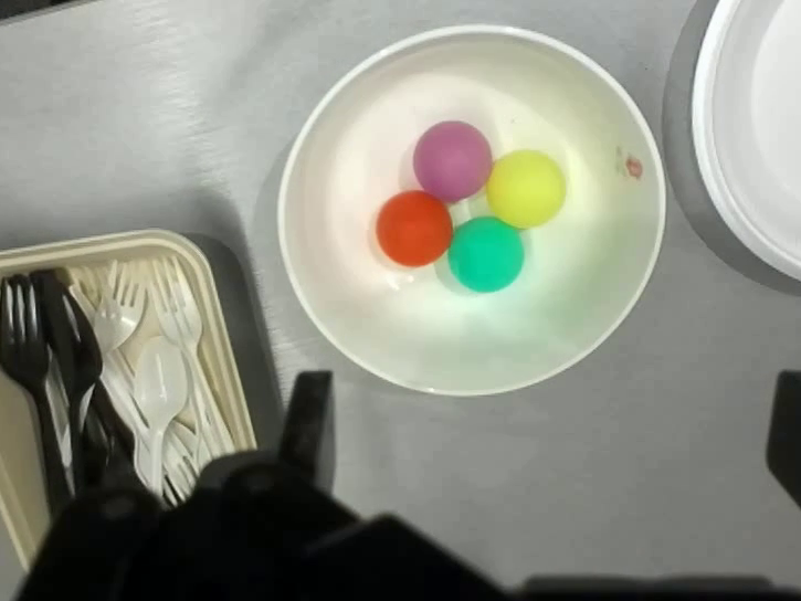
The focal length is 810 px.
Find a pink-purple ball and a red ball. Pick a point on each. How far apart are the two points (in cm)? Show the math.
Pink-purple ball: at (454, 162), depth ≈ 40.3 cm
Red ball: at (414, 228), depth ≈ 42.3 cm
Offset in the image plane ≈ 3.6 cm
Depth offset = 42.3 − 40.3 = 2.0 cm
Total distance = √(offset in the image plane² + depth offset²) = √(3.6² + 2.0²) = 4.1 cm
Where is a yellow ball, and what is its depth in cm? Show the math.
Position in the image: (527, 189)
Edge pixels: (485, 190), (566, 190)
Span in the image = 566 − 485 = 81 px
Physical span ≈ 4.0 cm
Distance = focal length × physical span ÷ span in the image = 810 × 4.0 ÷ 81 = 40.0 cm
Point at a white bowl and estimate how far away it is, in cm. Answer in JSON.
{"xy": [499, 352], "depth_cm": 43.1}
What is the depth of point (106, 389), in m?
0.49
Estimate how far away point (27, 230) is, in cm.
46.1
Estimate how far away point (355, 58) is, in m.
0.42
